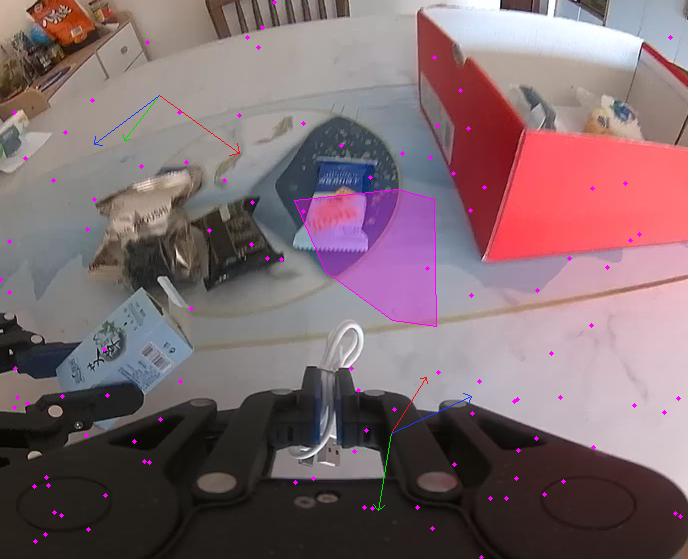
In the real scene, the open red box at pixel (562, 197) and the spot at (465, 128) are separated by 84 millimetres, point to point.
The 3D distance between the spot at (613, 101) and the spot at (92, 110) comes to 732 millimetres.
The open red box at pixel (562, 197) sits 185 millimetres from the camera.
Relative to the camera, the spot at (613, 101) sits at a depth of 270 millimetres.
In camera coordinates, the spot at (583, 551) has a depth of 34 millimetres.
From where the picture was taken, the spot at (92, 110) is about 476 millimetres away.
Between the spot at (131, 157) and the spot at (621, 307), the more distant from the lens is the spot at (131, 157).
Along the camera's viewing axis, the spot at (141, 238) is 228 millimetres out.
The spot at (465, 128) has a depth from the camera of 232 millimetres.
